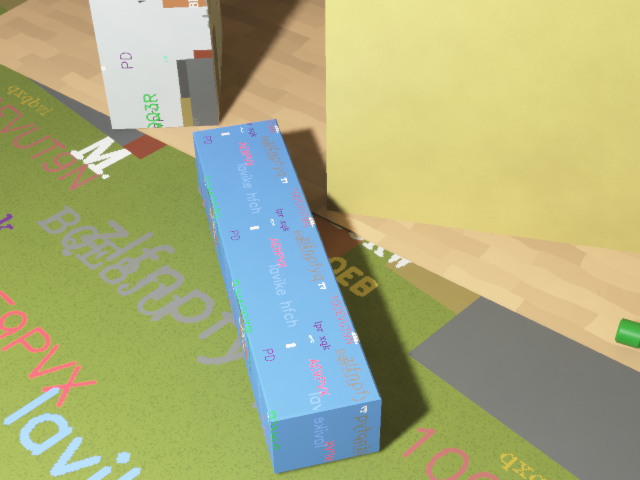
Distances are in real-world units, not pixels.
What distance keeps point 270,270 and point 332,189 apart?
0.284ft

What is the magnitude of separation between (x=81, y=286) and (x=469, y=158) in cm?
19.5

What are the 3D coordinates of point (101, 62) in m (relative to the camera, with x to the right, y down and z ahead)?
(-0.117, -0.095, 0.554)

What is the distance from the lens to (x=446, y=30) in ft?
1.465

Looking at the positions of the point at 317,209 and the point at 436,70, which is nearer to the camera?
the point at 436,70

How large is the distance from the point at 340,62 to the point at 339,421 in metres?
0.166

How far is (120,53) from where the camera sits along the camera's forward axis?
0.550 metres

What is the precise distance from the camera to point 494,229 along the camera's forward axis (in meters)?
0.515

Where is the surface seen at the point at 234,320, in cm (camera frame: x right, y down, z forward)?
(-3.9, 3.7, 47.3)

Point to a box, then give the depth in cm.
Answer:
[285,301], 43.5 cm

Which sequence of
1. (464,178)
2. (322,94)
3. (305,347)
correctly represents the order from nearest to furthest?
1. (305,347)
2. (464,178)
3. (322,94)

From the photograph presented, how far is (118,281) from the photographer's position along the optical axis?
0.497m

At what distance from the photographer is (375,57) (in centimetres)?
46.3

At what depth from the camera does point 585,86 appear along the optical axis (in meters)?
0.450

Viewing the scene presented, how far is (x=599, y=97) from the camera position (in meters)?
0.452

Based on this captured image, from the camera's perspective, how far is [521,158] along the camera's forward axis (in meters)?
0.483

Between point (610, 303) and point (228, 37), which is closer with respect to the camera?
point (610, 303)

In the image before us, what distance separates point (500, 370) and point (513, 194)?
0.092 m
